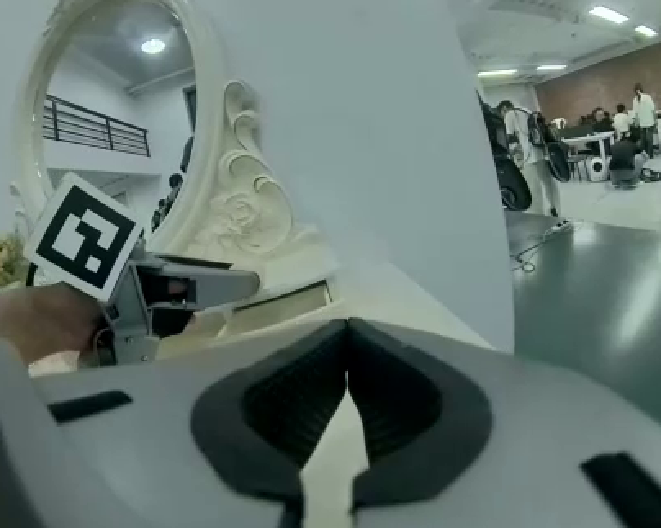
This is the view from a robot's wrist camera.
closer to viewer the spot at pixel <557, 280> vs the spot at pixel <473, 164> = The spot at pixel <473, 164>
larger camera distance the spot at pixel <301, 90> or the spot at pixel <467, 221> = The spot at pixel <467, 221>
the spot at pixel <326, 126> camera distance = 0.412 metres
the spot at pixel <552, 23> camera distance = 1.442 metres
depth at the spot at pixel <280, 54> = 0.354 metres
